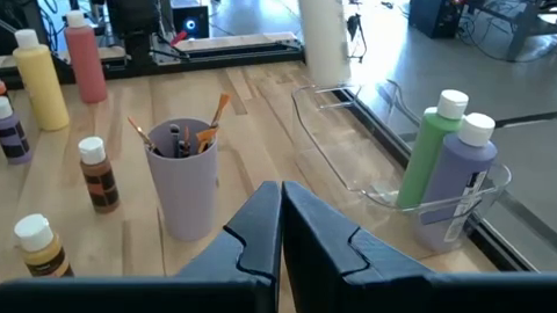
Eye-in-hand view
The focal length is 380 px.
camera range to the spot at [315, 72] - 420 millimetres
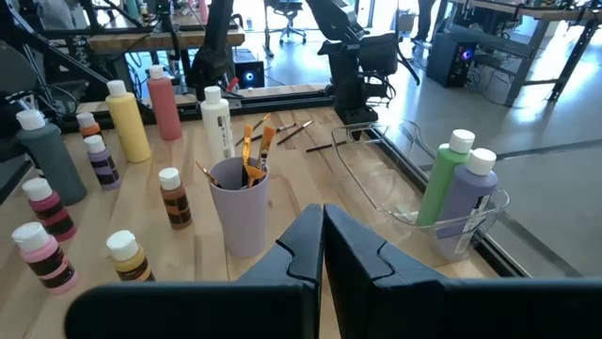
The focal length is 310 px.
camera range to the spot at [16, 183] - 571 millimetres
